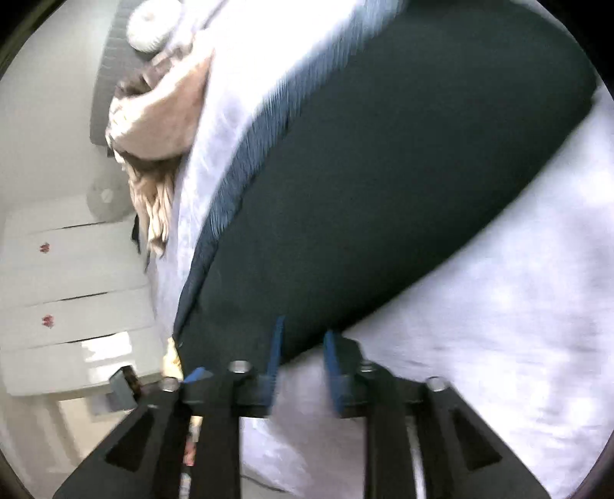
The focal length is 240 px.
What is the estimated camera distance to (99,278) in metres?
1.53

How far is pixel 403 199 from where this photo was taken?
79mm

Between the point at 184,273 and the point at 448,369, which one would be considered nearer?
the point at 448,369

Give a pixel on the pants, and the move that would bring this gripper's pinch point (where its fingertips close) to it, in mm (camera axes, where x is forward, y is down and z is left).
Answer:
(383,184), offset (-45, -66, -31)

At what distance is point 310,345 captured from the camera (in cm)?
13.0

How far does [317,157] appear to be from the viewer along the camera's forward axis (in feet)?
0.35

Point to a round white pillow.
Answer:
[152, 23]

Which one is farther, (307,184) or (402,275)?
(307,184)

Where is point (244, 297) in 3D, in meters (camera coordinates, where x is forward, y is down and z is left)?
(0.170, 0.027, 0.042)

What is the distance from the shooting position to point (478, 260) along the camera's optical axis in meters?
0.07

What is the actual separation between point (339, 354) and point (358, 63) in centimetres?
13.2

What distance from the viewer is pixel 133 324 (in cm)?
159.5

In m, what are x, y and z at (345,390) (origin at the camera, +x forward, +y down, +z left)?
(0.073, 0.045, -0.015)

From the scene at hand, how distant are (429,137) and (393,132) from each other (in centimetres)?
1.5

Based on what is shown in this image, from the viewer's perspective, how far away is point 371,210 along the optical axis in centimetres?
9.0

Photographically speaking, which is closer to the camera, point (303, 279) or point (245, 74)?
point (303, 279)

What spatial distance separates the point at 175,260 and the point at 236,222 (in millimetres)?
286

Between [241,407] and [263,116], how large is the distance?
161 millimetres

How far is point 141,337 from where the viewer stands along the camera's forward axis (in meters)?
1.59
